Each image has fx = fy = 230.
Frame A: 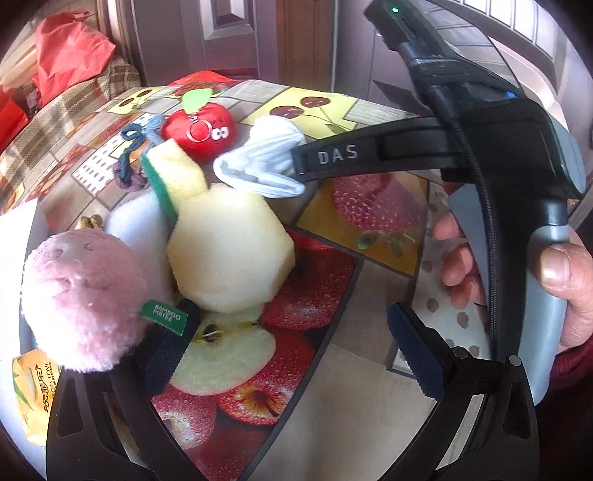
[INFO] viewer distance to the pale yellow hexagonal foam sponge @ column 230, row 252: 0.104 metres
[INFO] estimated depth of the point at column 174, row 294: 0.105 metres
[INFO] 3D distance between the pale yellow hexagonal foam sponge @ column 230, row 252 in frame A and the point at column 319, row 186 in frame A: 0.089 metres
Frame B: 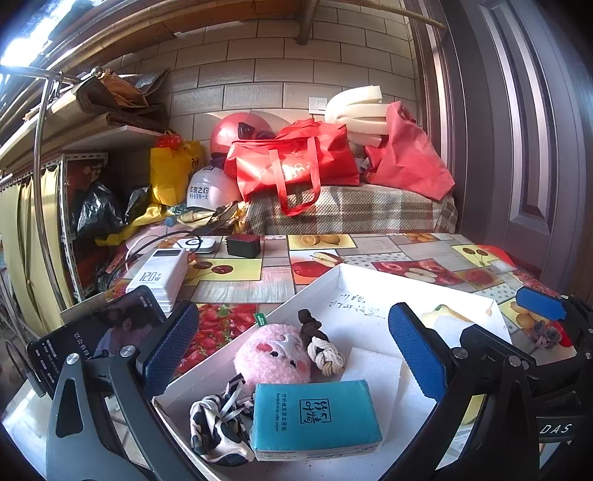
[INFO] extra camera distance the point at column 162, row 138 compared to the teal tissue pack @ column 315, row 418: 0.548 metres
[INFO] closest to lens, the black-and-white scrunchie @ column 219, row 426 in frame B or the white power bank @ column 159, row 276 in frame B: The black-and-white scrunchie
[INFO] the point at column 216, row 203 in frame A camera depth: 0.109 metres
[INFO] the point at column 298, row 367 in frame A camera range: 0.097 metres
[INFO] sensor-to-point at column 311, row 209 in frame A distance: 0.150 metres
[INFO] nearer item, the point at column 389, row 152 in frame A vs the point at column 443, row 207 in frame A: The point at column 389, row 152 in frame A
